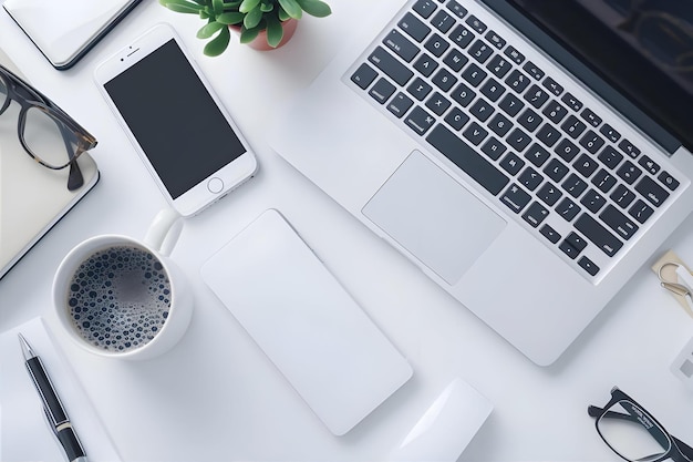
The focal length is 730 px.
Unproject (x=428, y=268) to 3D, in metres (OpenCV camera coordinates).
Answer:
(0.09, 0.04, 0.76)

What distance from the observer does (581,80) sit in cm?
75

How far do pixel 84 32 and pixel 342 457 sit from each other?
1.77 feet

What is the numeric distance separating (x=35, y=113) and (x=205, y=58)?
0.19m

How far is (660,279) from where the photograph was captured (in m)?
0.76

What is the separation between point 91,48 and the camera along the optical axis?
81cm

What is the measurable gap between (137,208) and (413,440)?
0.39 m

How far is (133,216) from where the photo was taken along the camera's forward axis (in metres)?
0.80

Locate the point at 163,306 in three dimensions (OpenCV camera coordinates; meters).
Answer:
(-0.19, 0.08, 0.74)

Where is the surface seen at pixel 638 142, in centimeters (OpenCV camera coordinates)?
(30, -9, 74)

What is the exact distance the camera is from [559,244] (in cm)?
73

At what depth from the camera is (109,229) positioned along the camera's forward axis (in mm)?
799

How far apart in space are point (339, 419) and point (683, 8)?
506 millimetres

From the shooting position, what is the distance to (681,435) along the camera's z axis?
2.50 ft

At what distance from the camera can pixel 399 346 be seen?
77 centimetres

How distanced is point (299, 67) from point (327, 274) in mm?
230

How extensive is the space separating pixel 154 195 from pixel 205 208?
6 cm

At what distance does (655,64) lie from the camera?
0.67 meters
